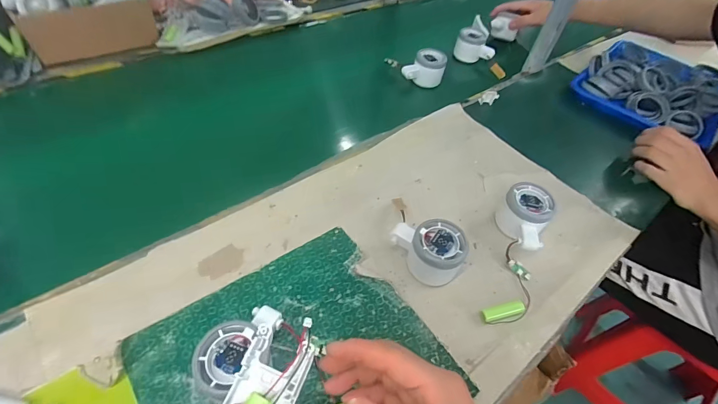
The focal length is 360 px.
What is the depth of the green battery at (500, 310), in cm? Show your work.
Opposite edges: (482, 316), (525, 307)
True size ≈ 4.7 cm
Apparent size = √((525 - 482)² + (316 - 307)²) = 44 px
Distance from the camera = focal length · true size / apparent size = 360 · 4.7 / 44 = 38.5 cm
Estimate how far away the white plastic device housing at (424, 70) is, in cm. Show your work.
Opposite edges: (401, 68), (445, 68)
True size ≈ 8.5 cm
Apparent size = 445 - 401 = 44 px
Distance from the camera = focal length · true size / apparent size = 360 · 8.5 / 44 = 69.5 cm
